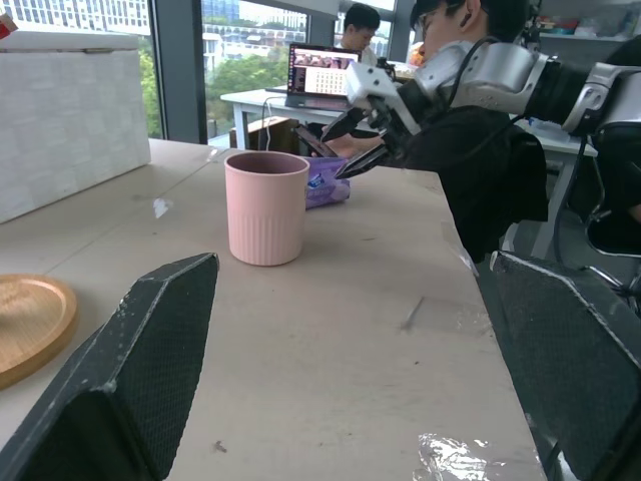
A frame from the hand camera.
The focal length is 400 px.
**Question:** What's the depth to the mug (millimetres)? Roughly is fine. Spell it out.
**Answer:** three hundred sixty-three millimetres

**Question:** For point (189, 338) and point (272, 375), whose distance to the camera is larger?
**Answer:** point (272, 375)

